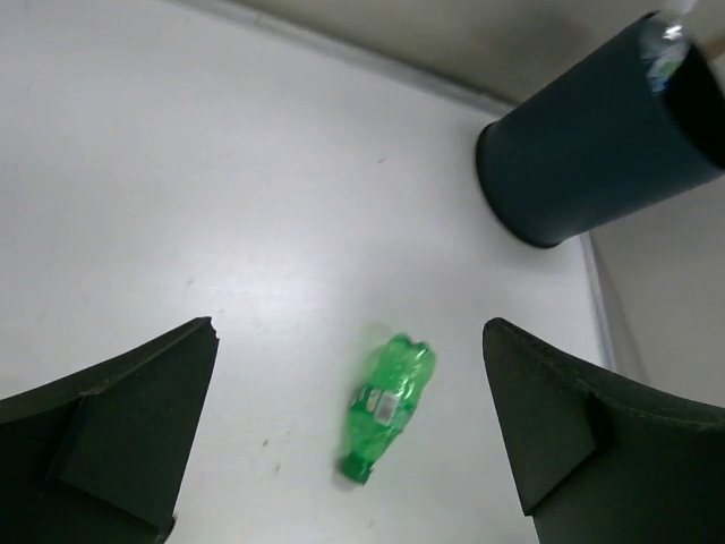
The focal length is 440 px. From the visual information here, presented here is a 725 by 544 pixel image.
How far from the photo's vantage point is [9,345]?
1.155 feet

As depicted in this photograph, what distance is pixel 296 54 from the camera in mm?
577

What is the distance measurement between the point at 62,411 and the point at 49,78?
0.476 meters

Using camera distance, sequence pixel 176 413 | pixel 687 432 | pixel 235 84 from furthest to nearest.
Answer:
pixel 235 84
pixel 176 413
pixel 687 432

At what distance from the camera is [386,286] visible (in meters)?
0.549

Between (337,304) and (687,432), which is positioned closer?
(687,432)

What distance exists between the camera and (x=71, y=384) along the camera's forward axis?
90 millimetres

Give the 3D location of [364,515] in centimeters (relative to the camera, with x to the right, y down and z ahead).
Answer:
(-0.2, 24.7, 45.9)

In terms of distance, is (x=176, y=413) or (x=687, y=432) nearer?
(x=687, y=432)

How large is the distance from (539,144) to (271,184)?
1.195ft

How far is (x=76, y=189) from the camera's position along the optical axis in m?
0.406

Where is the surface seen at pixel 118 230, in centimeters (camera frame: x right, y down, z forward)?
(-23.3, -4.5, 41.4)

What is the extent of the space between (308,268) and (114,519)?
0.416 m

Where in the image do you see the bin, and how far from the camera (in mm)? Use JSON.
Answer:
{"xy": [589, 146], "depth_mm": 546}

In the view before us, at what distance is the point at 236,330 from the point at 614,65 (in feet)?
1.716

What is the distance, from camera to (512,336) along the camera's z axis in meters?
0.122

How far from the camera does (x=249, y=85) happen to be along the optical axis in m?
0.529

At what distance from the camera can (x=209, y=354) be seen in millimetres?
145
